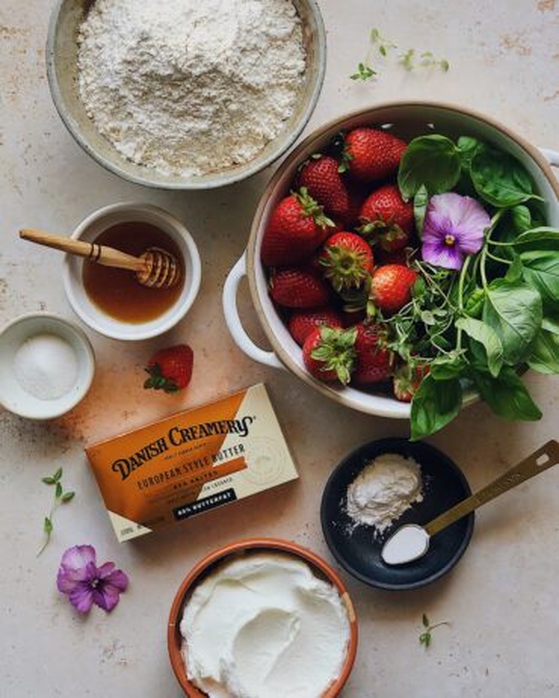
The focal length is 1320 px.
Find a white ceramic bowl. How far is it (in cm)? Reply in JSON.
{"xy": [94, 233], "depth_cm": 86.3}
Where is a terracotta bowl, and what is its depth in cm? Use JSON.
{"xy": [248, 549], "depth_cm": 87.5}
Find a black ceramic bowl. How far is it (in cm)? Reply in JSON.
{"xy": [422, 512], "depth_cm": 89.5}
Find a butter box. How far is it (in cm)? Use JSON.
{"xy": [191, 463], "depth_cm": 88.2}
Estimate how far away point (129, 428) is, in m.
0.90
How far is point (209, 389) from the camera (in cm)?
90.2
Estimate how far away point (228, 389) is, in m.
0.90
